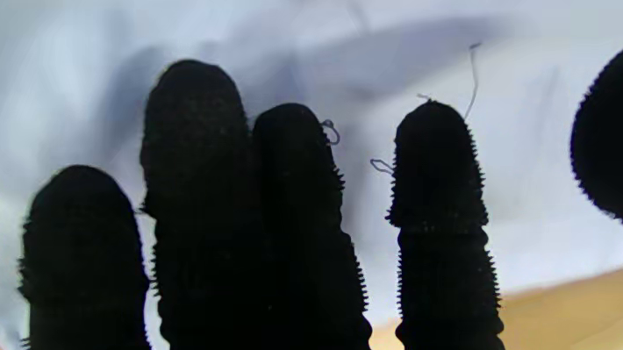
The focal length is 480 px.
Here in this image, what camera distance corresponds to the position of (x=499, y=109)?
0.17m

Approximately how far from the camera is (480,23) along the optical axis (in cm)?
12.7

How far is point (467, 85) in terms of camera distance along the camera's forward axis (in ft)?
0.48

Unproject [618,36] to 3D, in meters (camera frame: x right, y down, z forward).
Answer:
(0.094, -0.042, 0.148)

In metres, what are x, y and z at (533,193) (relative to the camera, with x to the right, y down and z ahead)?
(0.112, 0.010, 0.239)

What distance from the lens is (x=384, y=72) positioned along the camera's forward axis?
0.13m

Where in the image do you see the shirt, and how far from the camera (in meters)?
[326, 2], 0.108 meters

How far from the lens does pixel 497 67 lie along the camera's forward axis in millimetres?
145

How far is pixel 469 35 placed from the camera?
0.13 m

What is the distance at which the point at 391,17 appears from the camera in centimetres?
11.7

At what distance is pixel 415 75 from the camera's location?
0.14m
